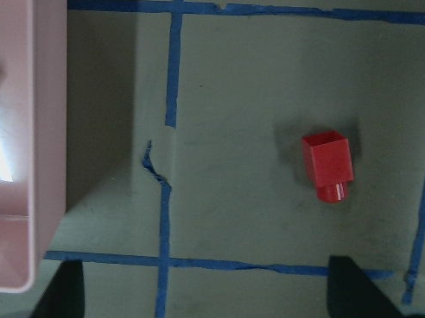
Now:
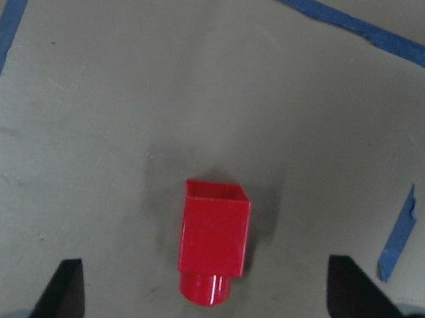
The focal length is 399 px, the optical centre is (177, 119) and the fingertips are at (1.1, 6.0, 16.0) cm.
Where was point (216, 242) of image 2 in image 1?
[333, 166]
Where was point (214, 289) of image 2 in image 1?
[339, 192]
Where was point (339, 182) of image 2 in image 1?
[393, 109]
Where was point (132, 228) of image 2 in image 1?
[277, 175]
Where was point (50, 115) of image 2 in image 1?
[211, 127]
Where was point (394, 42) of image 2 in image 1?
[403, 16]
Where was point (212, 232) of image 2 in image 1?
[330, 161]
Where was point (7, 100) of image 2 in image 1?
[184, 126]
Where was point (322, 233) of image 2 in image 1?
[391, 141]
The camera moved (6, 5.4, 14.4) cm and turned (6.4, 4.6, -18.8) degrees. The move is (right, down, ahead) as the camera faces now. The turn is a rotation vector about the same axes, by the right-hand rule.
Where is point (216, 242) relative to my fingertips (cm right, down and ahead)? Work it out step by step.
Same point in image 1: (333, 166)
Lens distortion: small
Without the rotation = (333, 166) rotated by (-6.4, -4.6, 18.8) degrees = (271, 252)
Shift in x = 271 - 216 = 55 px
Pixels from centre = 271 - 177 = 94 px
Depth = (focal length * move right - pixels from centre * move ahead) / shift = (399 * 6 - 94 * 14.4) / 55 = (2394 - 1353.6) / 55 = 1040.4 / 55 = 18.9 cm
Right of the camera = (x - centre x) * depth / focal length = (216 - 177) * 18.9 / 399 = 1.8 cm
Down from the camera = (y - centre y) * depth / focal length = (242 - 119) * 18.9 / 399 = 5.8 cm
Offset = (right, down, depth) - fingertips = (1.8, 5.8, 18.9) - (1.1, 6.0, 16.0) = (0.7, -0.2, 2.9) cm
Would closing now pinch that exact spot? no
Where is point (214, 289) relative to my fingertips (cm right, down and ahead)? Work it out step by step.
Same point in image 1: (339, 192)
Lens distortion: small
Without the rotation = (339, 192) rotated by (-6.4, -4.6, 18.8) degrees = (269, 280)
Shift in x = 269 - 214 = 55 px
Pixels from centre = 269 - 177 = 92 px
Depth = (focal length * move right - pixels from centre * move ahead) / shift = (399 * 6 - 92 * 14.4) / 55 = (2394 - 1324.8) / 55 = 1069.2 / 55 = 19.4 cm
Right of the camera = (x - centre x) * depth / focal length = (214 - 177) * 19.4 / 399 = 1.8 cm
Down from the camera = (y - centre y) * depth / focal length = (289 - 119) * 19.4 / 399 = 8.3 cm
Offset = (right, down, depth) - fingertips = (1.8, 8.3, 19.4) - (1.1, 6.0, 16.0) = (0.7, 2.3, 3.4) cm
Would closing now pinch that exact spot? no
